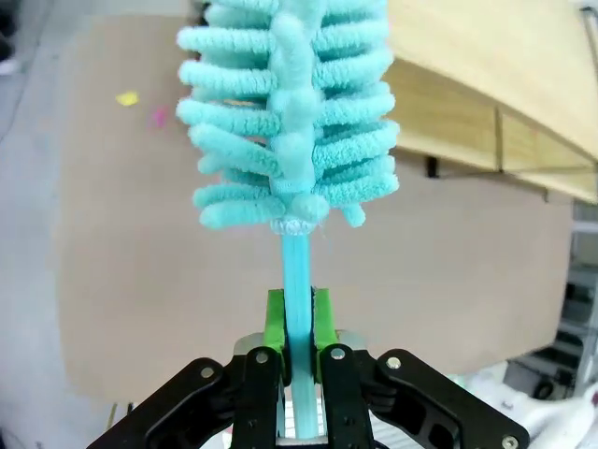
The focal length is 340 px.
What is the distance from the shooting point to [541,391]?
7.138 ft

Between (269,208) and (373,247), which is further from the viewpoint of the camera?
(373,247)

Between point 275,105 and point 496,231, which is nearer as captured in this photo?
point 275,105

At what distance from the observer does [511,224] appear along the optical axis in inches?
25.96

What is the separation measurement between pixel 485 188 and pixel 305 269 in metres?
0.639

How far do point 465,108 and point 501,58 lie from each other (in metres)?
0.237

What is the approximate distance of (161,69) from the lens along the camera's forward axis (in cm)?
42.1

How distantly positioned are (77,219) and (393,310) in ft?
1.727

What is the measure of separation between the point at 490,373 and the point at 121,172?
1.060 m

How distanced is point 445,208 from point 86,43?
2.182ft

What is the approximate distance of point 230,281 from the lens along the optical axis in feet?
1.570

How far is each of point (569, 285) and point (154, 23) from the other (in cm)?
274.8

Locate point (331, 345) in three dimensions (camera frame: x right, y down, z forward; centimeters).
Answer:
(1.1, 4.0, 11.2)

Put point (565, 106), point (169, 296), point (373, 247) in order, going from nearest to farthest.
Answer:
point (565, 106)
point (169, 296)
point (373, 247)

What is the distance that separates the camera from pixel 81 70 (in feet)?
1.253

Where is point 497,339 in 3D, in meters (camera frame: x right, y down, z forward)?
(0.465, 0.256, 0.677)

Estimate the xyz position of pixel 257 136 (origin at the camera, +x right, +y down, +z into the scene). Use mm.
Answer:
(-14, -30, 106)

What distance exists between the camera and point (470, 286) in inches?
24.75

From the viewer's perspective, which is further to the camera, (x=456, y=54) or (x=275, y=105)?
(x=456, y=54)

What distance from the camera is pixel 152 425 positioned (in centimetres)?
8.0

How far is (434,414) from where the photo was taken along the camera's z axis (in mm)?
84

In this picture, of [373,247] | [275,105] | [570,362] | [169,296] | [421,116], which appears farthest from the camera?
[570,362]

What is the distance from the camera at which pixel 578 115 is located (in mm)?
220
